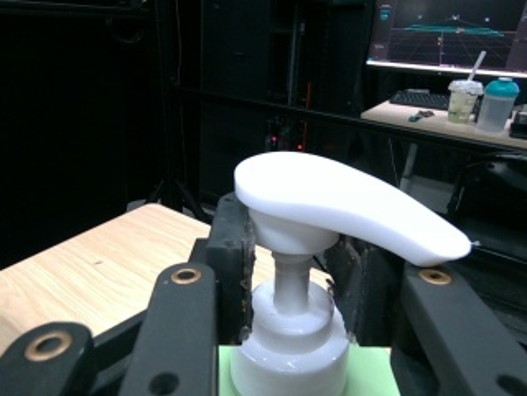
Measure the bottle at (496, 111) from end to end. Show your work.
Real span ≈ 15.8 cm
Edges: (492, 131), (504, 78)
Apparent span = √((504 − 492)² + (131 − 78)²) = 54 px
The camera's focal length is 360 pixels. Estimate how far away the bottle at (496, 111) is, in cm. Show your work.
Distance from the camera = focal length × real span / apparent span = 360 × 15.8 / 54 = 105.3 cm
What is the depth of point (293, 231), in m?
0.08
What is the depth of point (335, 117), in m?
1.19
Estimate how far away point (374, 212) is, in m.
0.08
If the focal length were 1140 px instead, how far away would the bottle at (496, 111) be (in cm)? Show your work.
Distance from the camera = focal length × real span / apparent span = 1140 × 15.8 / 54 = 333.6 cm
